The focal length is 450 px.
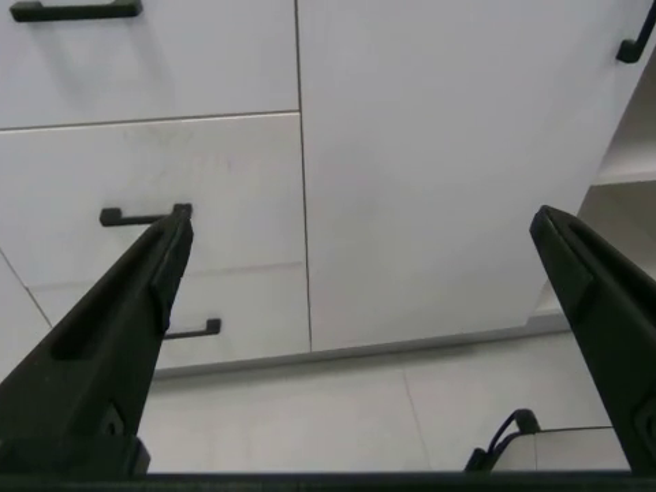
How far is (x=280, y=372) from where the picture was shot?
0.840 m

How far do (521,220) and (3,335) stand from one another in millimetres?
747

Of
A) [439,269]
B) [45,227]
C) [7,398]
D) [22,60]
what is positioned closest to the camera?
[7,398]

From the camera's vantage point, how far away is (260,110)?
47.7 centimetres

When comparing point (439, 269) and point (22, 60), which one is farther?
point (439, 269)

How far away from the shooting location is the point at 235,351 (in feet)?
2.386

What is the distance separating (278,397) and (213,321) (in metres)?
0.227

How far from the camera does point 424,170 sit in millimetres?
556

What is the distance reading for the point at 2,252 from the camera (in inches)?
21.59

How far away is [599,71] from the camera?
0.503m

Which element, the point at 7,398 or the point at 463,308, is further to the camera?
the point at 463,308

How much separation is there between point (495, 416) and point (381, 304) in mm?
312

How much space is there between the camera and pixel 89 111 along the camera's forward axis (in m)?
0.455

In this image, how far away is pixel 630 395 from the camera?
9.0 centimetres

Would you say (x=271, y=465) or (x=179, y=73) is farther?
(x=271, y=465)

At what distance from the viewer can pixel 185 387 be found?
815 mm

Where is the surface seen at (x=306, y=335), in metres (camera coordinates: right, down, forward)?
(-0.034, 0.146, 0.728)

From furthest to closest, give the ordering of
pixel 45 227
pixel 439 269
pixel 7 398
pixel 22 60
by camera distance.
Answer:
pixel 439 269
pixel 45 227
pixel 22 60
pixel 7 398

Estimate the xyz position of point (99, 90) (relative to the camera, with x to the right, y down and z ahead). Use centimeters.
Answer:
(-22.5, -15.3, 44.4)

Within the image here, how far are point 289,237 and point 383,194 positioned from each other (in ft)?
0.441

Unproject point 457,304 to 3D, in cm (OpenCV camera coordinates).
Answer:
(21.4, 9.6, 73.6)

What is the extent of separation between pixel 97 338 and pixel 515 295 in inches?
29.53

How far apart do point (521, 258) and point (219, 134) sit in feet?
1.583
